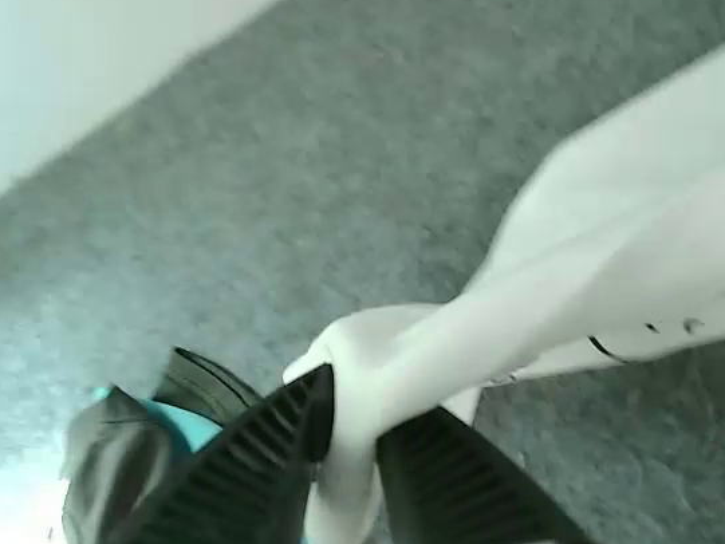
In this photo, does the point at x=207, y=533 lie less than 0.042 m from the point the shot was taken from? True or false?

False.

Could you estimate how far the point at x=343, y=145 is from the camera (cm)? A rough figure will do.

40 cm.

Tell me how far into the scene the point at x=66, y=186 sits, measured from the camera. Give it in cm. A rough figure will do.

49 cm.

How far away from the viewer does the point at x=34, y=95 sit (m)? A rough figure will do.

0.46 m.

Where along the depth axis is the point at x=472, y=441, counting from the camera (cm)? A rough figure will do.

11 cm.

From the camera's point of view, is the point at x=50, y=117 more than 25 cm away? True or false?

True.

